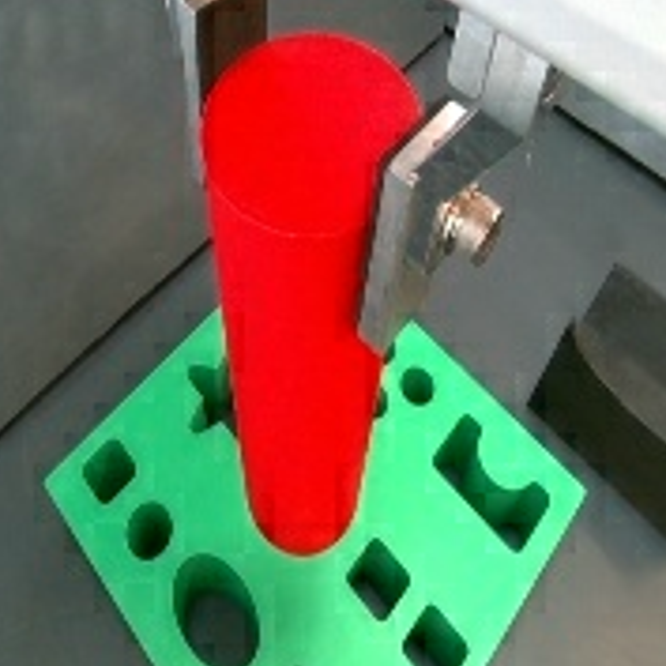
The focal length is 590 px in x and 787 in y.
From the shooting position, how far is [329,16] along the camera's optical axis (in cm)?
61.2

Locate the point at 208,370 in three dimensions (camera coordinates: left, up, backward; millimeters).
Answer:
(82, -19, -381)

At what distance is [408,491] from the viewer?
35.2cm

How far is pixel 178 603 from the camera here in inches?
13.00

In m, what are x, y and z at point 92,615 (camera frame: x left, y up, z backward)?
(0.149, -0.132, -0.348)

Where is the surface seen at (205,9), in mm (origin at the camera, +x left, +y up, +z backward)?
(30, 57, -137)

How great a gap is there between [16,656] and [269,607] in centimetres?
16.1

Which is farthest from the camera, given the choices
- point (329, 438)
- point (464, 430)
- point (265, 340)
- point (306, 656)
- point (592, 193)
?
point (592, 193)

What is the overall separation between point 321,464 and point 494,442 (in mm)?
206

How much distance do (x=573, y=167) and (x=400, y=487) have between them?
329mm

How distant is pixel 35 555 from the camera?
0.361 m

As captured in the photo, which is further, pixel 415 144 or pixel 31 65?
pixel 31 65

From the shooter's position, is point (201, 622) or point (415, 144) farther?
point (201, 622)

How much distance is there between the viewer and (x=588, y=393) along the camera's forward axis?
0.399 meters

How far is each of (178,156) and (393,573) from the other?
0.289 meters

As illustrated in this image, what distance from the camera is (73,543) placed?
367 millimetres

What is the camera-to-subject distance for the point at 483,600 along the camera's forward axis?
327 millimetres

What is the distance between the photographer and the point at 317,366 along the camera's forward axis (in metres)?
0.156

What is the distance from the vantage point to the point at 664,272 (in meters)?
0.513

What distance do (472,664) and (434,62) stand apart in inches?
17.88

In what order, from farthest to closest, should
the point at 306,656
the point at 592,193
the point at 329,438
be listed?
the point at 592,193 → the point at 306,656 → the point at 329,438

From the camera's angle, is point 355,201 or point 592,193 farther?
point 592,193

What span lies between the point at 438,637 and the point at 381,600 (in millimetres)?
42
